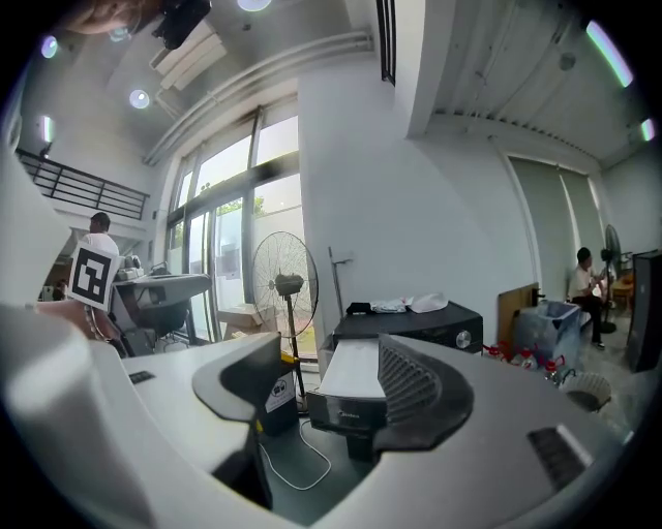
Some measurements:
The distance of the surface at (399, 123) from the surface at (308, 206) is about 1.39 m.
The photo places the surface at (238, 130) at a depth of 2.37 m.
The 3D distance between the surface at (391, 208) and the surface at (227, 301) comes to 2.42 m.
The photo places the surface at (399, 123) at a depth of 1.31 m.
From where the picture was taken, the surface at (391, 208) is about 1.28 m away.
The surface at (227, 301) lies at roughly 2.03 m from the camera.
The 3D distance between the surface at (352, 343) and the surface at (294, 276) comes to 0.77 m.
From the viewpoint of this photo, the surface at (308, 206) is 1.46 m away.
